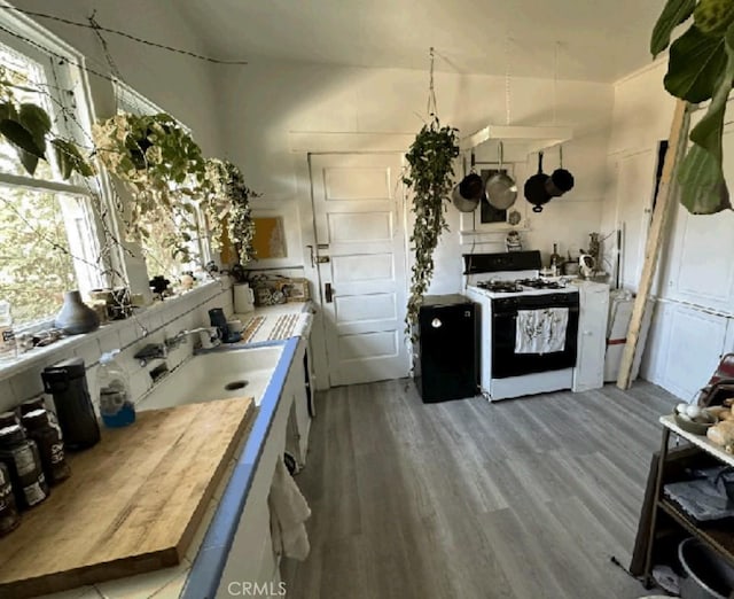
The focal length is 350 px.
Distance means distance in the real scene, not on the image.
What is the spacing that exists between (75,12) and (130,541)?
5.38ft

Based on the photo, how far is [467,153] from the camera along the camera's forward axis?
310 centimetres

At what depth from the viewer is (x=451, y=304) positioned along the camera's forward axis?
2867 mm

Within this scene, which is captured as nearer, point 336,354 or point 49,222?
point 49,222

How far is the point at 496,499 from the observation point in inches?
75.8

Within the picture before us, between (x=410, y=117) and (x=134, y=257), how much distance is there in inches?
96.8

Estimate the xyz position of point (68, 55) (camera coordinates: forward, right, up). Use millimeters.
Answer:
(1203, -1025, 836)

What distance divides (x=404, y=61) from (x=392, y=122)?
1.43ft

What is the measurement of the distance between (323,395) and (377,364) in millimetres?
585

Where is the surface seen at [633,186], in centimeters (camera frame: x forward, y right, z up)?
(313, 238, 101)

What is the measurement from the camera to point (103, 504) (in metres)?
0.72

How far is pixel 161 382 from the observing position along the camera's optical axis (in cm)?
146

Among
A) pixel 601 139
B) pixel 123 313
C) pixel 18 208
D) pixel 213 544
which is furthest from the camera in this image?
pixel 601 139

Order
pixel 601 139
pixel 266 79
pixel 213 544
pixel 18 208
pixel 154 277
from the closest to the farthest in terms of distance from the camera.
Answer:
pixel 213 544 → pixel 18 208 → pixel 154 277 → pixel 266 79 → pixel 601 139

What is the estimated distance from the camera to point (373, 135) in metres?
2.97

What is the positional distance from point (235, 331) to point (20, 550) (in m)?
1.47

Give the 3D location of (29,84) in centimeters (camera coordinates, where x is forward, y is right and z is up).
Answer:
(109, -105, 67)

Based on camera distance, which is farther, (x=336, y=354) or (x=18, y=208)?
(x=336, y=354)

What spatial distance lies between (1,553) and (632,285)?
161 inches

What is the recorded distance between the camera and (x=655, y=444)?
7.57ft

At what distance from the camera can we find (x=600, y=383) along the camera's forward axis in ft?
10.2

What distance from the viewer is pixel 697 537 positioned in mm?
1226
